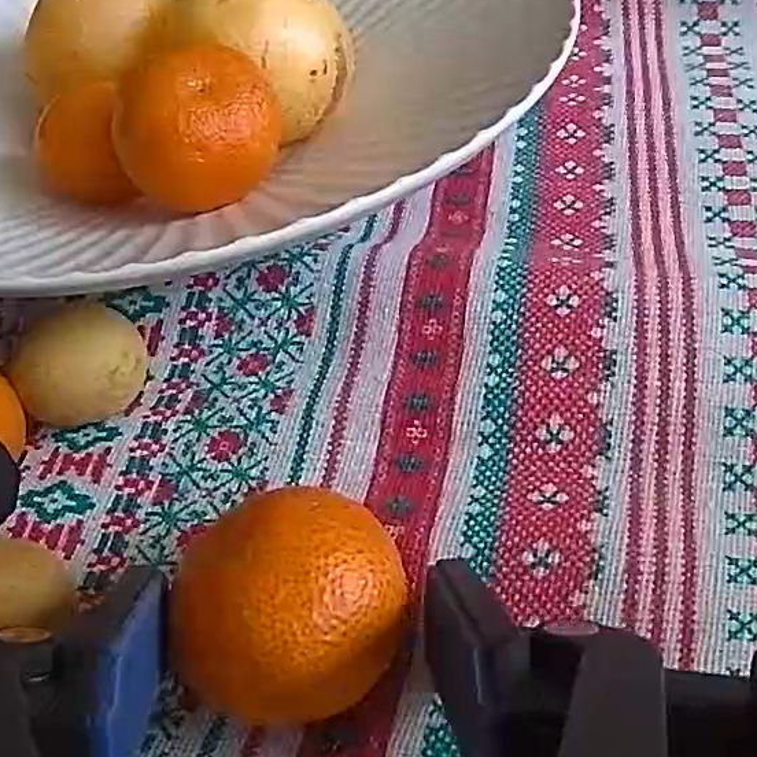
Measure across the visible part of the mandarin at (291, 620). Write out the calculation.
True span ≈ 3.6 cm
Edges: (291, 487), (291, 728)
Apparent span = 728 - 487 = 241 px
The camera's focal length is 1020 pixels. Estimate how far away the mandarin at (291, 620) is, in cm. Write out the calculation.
Depth = focal length * true span / apparent span = 1020 * 3.6 / 241 = 15.2 cm
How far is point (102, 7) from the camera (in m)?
0.25
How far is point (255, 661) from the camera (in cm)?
13.8
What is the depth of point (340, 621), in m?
0.14
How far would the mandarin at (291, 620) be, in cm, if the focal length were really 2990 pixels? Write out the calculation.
Depth = focal length * true span / apparent span = 2990 * 3.6 / 241 = 44.7 cm
